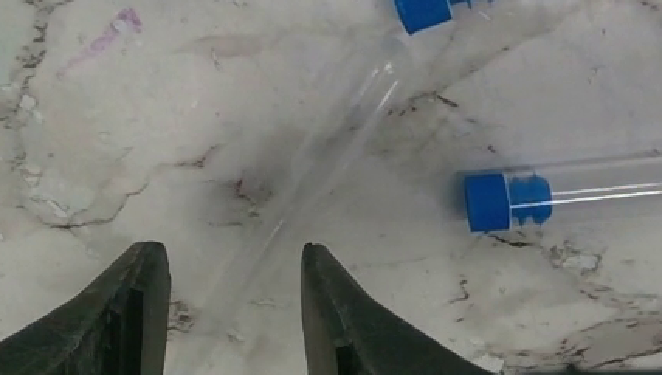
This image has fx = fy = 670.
Seen from the camera, the surface at x=464, y=371 lies at a depth of eighty-two millimetres.
The offset in depth of the surface at x=515, y=258 relative to the surface at x=134, y=321 is sixty-two millimetres.
Comparing the surface at x=428, y=327 and the surface at x=320, y=113, the more distant object is the surface at x=428, y=327.
The camera is separated from the surface at x=380, y=273 by one hundred seventy-two millimetres.
Measured in 3D, the distance from the surface at x=134, y=321 to the surface at x=464, y=371 is fifty-one millimetres.
Seen from the camera, the surface at x=160, y=335 lies at a depth of one hundred thirty-two millimetres.
